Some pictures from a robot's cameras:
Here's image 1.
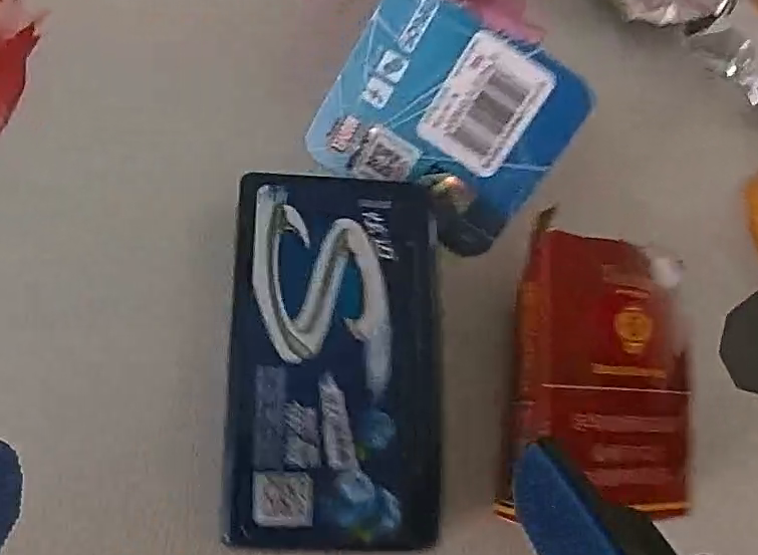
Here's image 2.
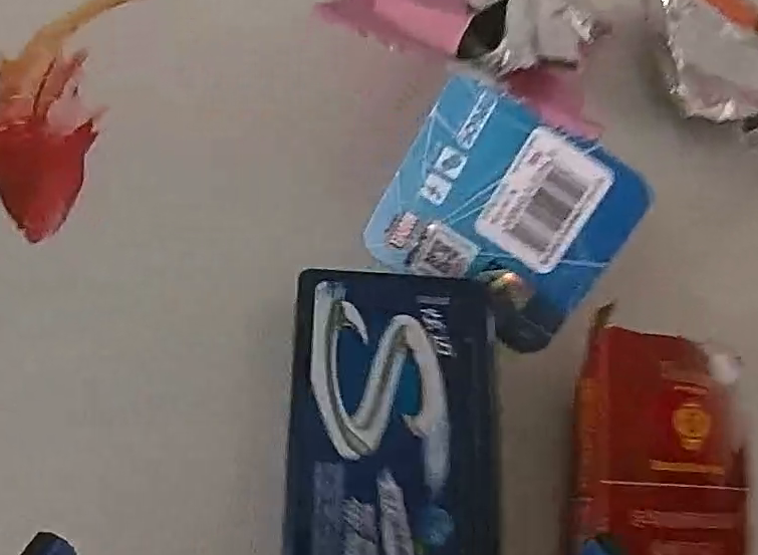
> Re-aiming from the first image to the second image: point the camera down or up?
up
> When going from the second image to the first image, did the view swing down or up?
down
